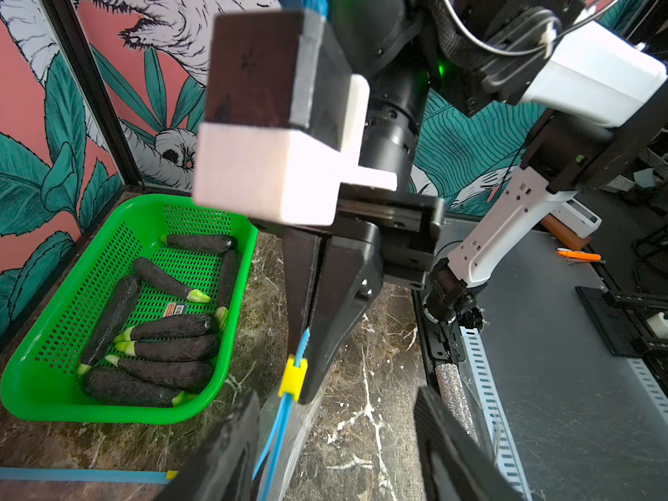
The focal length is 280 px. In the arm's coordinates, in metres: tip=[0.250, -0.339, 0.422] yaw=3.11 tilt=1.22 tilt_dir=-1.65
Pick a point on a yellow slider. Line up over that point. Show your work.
Yellow slider: pixel (293, 379)
Where the gripper would land: (303, 492)
Error right in the picture ≈ -0.015 m
Error up in the picture ≈ 0.015 m
Picture right, in the arm's axes = (cos(yaw), sin(yaw)) = (cos(3.11), sin(3.11)) = (-1.000, 0.032)
Picture up, in the arm's axes = (-sin(yaw), cos(yaw)) = (-0.032, -1.000)
Move = error right · picture right + error up · picture up = -0.015 · (-1.000, 0.032) + 0.015 · (-0.032, -1.000) = (0.015, -0.015) m
Target = tip + move = (0.250, -0.339) + (0.015, -0.015) = (0.265, -0.354) m
Length of the move = √(0.015² + (-0.015)²) = 0.021 m
Lined up before the move (within 0.02 m)? 0.021 ≥ 0.02, so no
